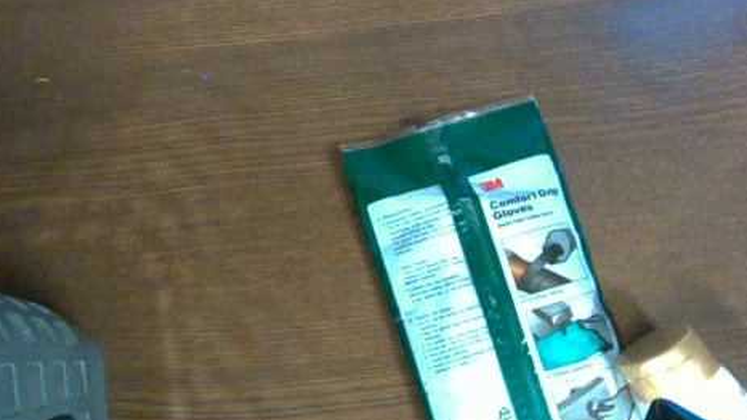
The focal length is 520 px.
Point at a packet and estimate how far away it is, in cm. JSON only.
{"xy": [478, 244], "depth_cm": 33.9}
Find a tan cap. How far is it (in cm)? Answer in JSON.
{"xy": [666, 361], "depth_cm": 29.5}
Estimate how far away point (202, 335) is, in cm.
35.9
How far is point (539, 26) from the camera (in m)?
0.373
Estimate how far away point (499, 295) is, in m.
0.333
